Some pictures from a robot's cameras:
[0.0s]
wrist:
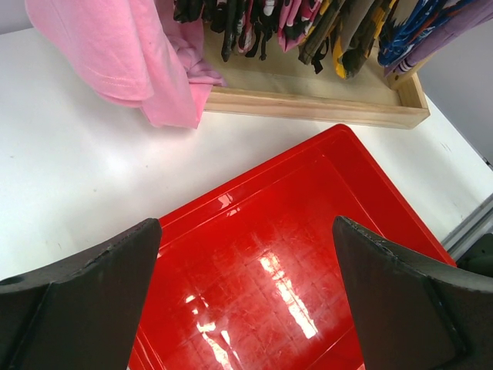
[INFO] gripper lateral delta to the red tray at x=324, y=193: 13.9 centimetres right
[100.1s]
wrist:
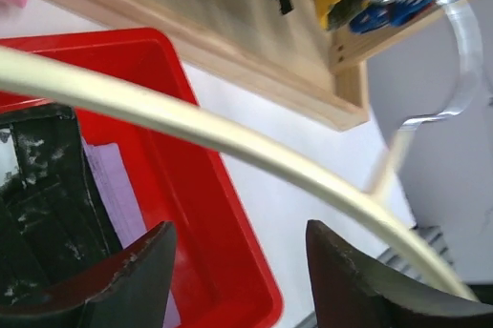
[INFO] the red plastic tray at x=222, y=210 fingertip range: 20.7 centimetres
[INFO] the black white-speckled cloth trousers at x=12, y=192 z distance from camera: 23.0 centimetres
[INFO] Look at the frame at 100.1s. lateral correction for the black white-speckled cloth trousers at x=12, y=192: 14.4 centimetres left
